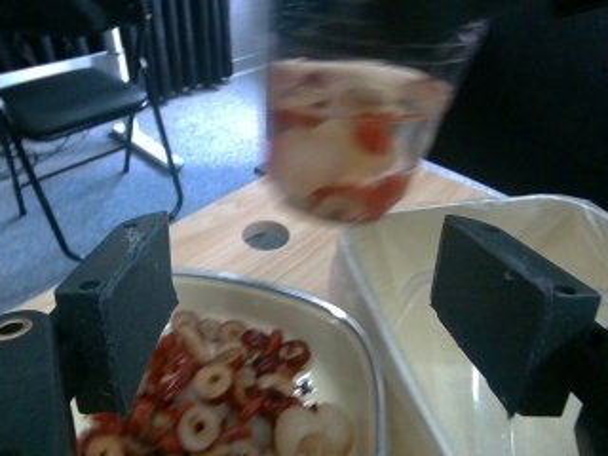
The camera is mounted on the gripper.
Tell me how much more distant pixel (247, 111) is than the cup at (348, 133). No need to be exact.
approximately 206 cm
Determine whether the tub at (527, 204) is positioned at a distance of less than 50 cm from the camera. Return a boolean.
true
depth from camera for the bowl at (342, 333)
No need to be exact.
approximately 19 cm
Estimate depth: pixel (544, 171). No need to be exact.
approximately 129 cm
